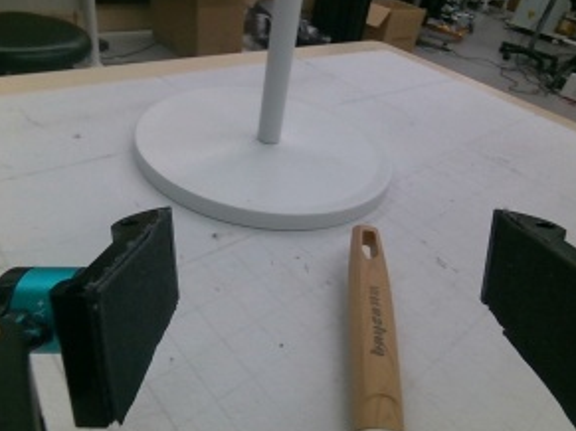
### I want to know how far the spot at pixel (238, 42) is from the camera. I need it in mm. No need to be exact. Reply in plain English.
The z-distance from the camera to the spot at pixel (238, 42) is 2321 millimeters.

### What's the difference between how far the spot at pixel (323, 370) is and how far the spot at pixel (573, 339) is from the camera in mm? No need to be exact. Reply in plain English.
How much farther the spot at pixel (323, 370) is than the spot at pixel (573, 339) from the camera: 132 millimeters.

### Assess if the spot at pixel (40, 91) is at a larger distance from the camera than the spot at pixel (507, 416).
Yes

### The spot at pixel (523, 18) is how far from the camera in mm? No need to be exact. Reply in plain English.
From where the picture was taken, the spot at pixel (523, 18) is about 3608 millimeters away.

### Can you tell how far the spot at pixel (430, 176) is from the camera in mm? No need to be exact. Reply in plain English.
From where the picture was taken, the spot at pixel (430, 176) is about 373 millimeters away.

